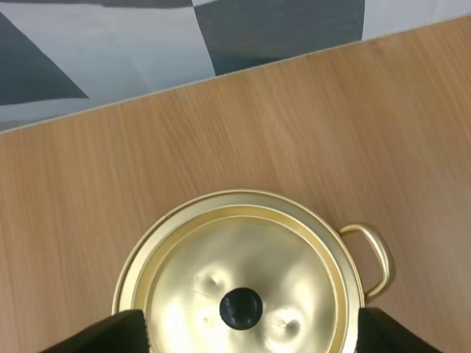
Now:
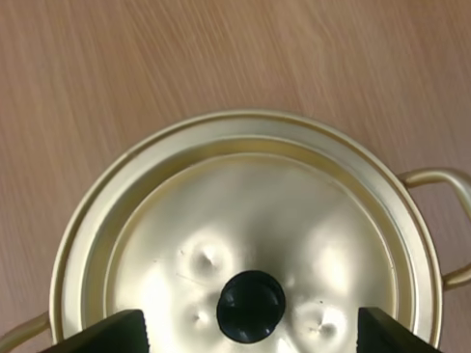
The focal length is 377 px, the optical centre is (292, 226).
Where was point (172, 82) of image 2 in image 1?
[189, 168]
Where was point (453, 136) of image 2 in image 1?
[385, 202]
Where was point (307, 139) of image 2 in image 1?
[278, 207]
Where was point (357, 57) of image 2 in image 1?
[317, 150]
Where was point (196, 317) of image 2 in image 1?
[205, 318]
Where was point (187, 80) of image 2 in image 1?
[200, 167]
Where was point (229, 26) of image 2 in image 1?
[229, 131]
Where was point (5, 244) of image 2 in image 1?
[67, 282]
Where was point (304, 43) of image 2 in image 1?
[281, 141]
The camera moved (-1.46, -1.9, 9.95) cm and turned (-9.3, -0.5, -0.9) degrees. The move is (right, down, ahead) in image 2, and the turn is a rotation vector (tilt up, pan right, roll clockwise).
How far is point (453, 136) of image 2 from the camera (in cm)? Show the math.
In image 1: (385, 202)
Lens distortion: small
Corrected for the turn = (385, 202) rotated by (9.3, 0.5, 0.9) degrees = (392, 141)
Parallax in x = 392 − 453 = -61 px
Pixels from centre = 392 − 292 = 100 px
Depth = (focal length × move right − pixels from centre × move ahead) ÷ parallax = (377 × (-1.46) − 100 × 9.95) ÷ (-61) = (-550.42 − 995) ÷ (-61) = -1545.42 ÷ (-61) = 25.3 cm
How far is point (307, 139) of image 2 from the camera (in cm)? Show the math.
In image 1: (278, 207)
Lens distortion: small
Corrected for the turn = (278, 207) rotated by (9.3, 0.5, 0.9) degrees = (282, 144)
Parallax in x = 282 − 307 = -25 px
Pixels from centre = 282 − 292 = -10 px
Depth = (focal length × move right − pixels from centre × move ahead) ÷ parallax = (377 × (-1.46) − (-10) × 9.95) ÷ (-25) = (-550.42 − (-99.5)) ÷ (-25) = -450.92 ÷ (-25) = 18.0 cm
